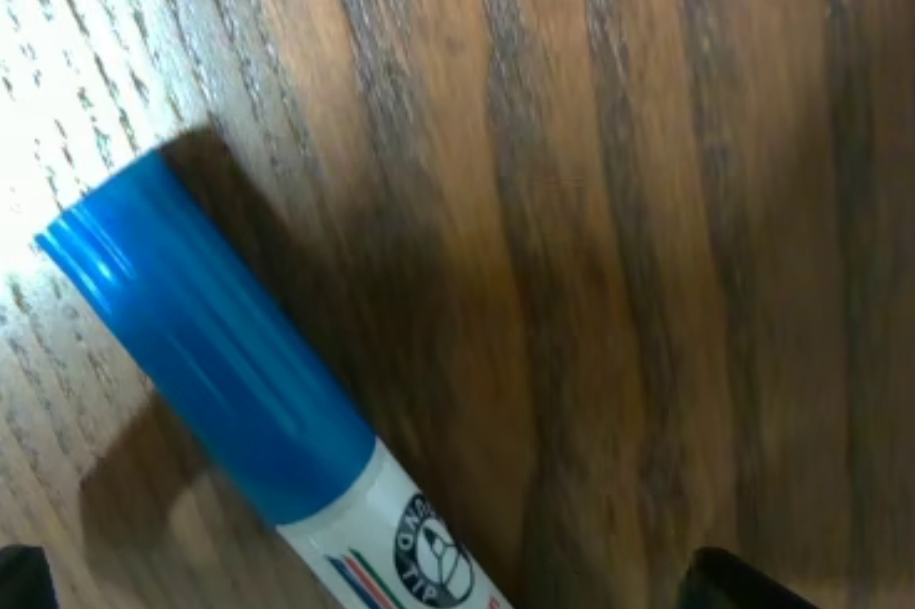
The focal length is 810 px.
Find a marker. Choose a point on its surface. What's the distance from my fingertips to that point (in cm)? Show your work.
Where the fingertips would meet: at (347, 592), depth: about 9.5 cm
Marker: at (133, 242), depth: about 7.6 cm
Ahead = object depth - fingertip depth = 7.6 - 9.5 = -1.9 cm
Right of the fingertips: about -2.0 cm
Down from the fingertips: about -4.0 cm
Straight-line distance = sqrt(ahead^2 + right^2 + down^2) = sqrt((-1.9)^2 + (-2.0)^2 + (-4.0)^2) = 4.9 cm
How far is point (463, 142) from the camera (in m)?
0.083
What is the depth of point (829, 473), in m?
0.096
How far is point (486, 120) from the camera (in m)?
0.082
